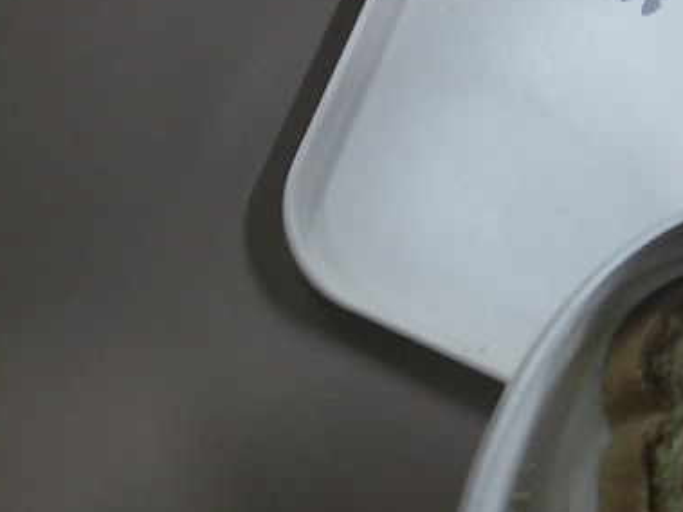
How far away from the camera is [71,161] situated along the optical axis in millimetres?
257

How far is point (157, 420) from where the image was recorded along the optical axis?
0.25 metres

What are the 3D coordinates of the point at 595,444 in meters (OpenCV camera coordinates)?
(0.058, 0.043, 0.191)

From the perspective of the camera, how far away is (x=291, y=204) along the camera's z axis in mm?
261

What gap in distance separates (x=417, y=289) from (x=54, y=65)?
0.14m

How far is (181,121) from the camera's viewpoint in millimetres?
270

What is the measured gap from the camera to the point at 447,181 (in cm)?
29.5

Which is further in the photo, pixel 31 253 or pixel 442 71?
pixel 442 71

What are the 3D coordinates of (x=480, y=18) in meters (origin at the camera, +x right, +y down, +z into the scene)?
(0.053, -0.090, 0.313)

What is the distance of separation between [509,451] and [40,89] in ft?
0.58

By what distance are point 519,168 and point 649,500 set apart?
15.5cm

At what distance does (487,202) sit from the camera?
298 millimetres

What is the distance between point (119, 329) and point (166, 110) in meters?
0.07

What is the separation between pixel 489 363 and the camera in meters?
0.28

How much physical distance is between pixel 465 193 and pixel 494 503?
0.14 meters

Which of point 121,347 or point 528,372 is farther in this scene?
point 121,347

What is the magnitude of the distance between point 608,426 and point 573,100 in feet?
0.54

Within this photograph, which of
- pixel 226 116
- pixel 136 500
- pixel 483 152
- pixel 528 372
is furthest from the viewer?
pixel 483 152

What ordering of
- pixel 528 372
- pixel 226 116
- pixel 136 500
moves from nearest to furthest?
pixel 528 372 → pixel 136 500 → pixel 226 116

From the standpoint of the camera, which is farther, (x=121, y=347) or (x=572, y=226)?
(x=572, y=226)

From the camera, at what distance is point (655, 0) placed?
0.34 m

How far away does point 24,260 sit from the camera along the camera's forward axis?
0.812 feet

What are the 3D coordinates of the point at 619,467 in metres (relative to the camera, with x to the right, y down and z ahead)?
(0.062, 0.047, 0.185)
